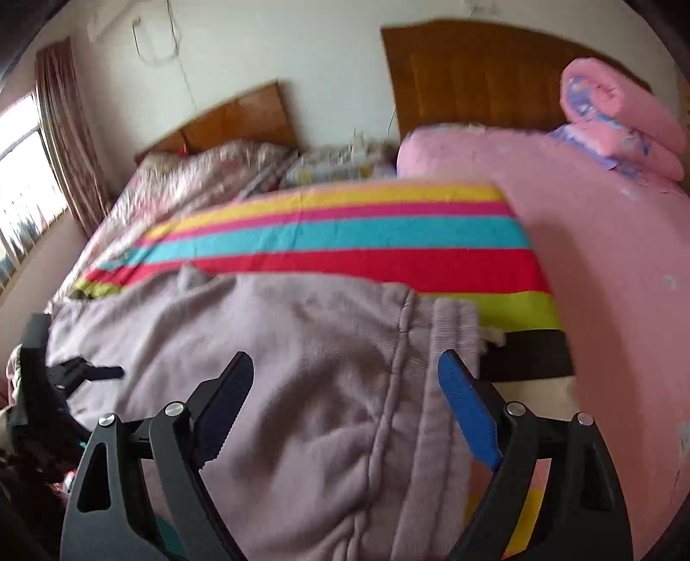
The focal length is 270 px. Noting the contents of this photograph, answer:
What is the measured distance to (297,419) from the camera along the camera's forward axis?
149 mm

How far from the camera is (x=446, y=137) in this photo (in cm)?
87.0

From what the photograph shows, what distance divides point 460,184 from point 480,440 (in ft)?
1.261

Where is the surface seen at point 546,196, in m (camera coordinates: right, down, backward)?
(0.471, -0.212, -0.473)

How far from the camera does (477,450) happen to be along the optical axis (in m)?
0.067

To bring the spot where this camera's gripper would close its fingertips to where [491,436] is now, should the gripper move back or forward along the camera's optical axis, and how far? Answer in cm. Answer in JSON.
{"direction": "back", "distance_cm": 6.7}

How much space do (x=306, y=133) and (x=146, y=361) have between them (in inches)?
59.41

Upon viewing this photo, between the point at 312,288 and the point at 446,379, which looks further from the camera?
the point at 312,288

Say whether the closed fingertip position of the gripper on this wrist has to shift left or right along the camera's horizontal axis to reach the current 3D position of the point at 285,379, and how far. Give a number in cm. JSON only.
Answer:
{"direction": "left", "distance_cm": 4.1}

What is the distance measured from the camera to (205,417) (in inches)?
2.62

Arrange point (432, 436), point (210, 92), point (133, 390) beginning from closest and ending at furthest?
point (432, 436), point (133, 390), point (210, 92)

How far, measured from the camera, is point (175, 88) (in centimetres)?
115.3

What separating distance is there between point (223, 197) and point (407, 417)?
1234 millimetres

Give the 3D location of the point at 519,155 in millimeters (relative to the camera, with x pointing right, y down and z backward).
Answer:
(572, -433, -671)

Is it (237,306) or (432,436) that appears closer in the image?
(432,436)

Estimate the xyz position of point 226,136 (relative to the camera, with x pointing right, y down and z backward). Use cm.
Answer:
(-77.5, -95.8, -139.0)

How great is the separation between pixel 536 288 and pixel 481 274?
0.197 ft

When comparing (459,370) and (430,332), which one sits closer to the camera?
(459,370)

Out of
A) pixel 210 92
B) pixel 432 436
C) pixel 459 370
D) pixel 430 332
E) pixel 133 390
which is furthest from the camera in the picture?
pixel 210 92

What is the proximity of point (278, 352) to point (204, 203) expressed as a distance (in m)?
1.126

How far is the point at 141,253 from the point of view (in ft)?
1.601

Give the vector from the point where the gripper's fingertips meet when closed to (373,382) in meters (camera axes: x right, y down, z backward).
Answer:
(0.015, 0.022, -0.025)

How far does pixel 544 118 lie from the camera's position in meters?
0.840

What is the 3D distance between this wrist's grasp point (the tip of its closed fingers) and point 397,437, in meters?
0.057

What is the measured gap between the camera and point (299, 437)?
0.464 feet

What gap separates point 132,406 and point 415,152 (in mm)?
964

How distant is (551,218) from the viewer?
411 millimetres
